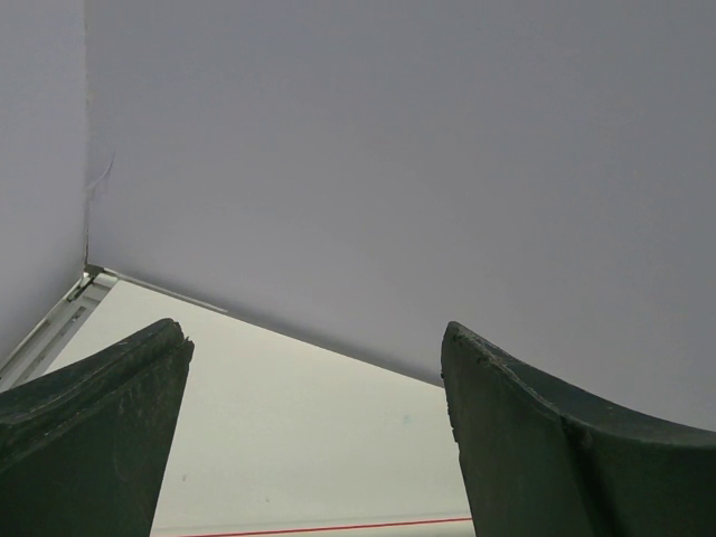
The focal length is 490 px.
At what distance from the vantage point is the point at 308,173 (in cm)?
55.4

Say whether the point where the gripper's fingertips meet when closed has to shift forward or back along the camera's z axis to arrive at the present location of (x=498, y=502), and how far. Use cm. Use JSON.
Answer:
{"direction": "back", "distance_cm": 5.0}

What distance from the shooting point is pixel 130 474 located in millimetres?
103

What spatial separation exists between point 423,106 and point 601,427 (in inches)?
18.24

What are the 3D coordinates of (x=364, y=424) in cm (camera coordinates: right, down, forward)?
(0.7, 20.3, 63.0)

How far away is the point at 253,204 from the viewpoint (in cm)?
58.6

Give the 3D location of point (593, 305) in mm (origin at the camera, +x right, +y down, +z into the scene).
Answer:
(288, 46, 612)

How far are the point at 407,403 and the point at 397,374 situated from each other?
0.05m

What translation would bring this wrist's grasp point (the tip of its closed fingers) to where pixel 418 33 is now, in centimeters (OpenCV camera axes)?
(7.0, -23.6, 30.6)

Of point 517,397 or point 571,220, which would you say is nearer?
point 517,397

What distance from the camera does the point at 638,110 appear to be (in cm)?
47.2

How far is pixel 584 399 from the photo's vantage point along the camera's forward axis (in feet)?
0.29

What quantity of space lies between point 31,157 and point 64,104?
0.232ft

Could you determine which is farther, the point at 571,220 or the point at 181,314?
the point at 181,314

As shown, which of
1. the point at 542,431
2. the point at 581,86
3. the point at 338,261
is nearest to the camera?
the point at 542,431

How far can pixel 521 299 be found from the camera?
24.41 inches

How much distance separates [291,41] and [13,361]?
47.0 centimetres

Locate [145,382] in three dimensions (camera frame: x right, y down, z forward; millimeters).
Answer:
(-50, 27, 111)

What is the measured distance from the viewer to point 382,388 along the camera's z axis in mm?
690

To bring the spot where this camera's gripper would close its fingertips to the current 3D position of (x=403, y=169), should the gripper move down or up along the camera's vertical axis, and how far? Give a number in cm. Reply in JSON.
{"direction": "up", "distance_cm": 12.6}

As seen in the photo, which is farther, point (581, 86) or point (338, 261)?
point (338, 261)

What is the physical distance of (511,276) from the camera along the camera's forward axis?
60.1cm

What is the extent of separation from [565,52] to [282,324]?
1.572 ft

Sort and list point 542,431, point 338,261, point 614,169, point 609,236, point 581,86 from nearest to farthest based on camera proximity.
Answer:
point 542,431 < point 581,86 < point 614,169 < point 609,236 < point 338,261

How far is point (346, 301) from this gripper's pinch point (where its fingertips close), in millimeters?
511

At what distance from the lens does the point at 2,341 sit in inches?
20.37

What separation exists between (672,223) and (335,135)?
1.222 feet
